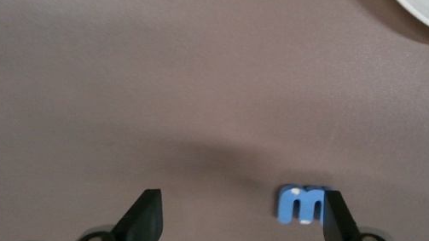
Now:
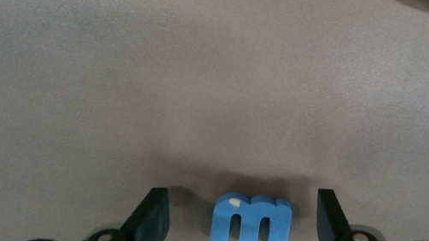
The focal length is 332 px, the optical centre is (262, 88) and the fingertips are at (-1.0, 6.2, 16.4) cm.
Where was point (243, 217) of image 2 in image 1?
[302, 201]
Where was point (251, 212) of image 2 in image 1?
[307, 197]
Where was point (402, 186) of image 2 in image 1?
[416, 174]
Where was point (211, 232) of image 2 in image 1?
[279, 213]
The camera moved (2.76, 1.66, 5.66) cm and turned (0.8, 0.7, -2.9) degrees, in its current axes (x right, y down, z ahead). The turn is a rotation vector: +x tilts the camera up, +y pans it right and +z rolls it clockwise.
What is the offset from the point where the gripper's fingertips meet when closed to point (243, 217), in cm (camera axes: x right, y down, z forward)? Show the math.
In image 1: (302, 201)
Lens distortion: small
With the camera's turn undone = (302, 201) rotated by (-0.8, -0.7, 2.9) degrees = (292, 208)
Shift in x = 292 - 243 = 49 px
Pixels from centre = 292 - 262 = 30 px
Depth = (focal length * move right - pixels from centre * move ahead) / shift = (332 * 2.76 - 30 * 5.66) / 49 = (916.32 - 169.8) / 49 = 746.52 / 49 = 15.2 cm
Right of the camera = (x - centre x) * depth / focal length = (243 - 262) * 15.2 / 332 = -0.9 cm
Down from the camera = (y - centre y) * depth / focal length = (217 - 88) * 15.2 / 332 = 5.9 cm
From the fingertips = (right, down, depth) - fingertips = (-0.9, 5.9, 15.2) - (-1.0, 6.2, 16.4) = (0.1, -0.3, -1.2) cm
If I closed now, would that point be between the fingertips? yes
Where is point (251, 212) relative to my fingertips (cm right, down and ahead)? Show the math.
In image 1: (307, 197)
Lens distortion: small
With the camera's turn undone = (307, 197) rotated by (-0.8, -0.7, 2.9) degrees = (297, 204)
Shift in x = 297 - 251 = 46 px
Pixels from centre = 297 - 262 = 35 px
Depth = (focal length * move right - pixels from centre * move ahead) / shift = (332 * 2.76 - 35 * 5.66) / 46 = (916.32 - 198.1) / 46 = 718.22 / 46 = 15.6 cm
Right of the camera = (x - centre x) * depth / focal length = (251 - 262) * 15.6 / 332 = -0.5 cm
Down from the camera = (y - centre y) * depth / focal length = (212 - 88) * 15.6 / 332 = 5.8 cm
From the fingertips = (right, down, depth) - fingertips = (-0.5, 5.8, 15.6) - (-1.0, 6.2, 16.4) = (0.5, -0.4, -0.8) cm
If I closed now, would that point be between the fingertips? yes
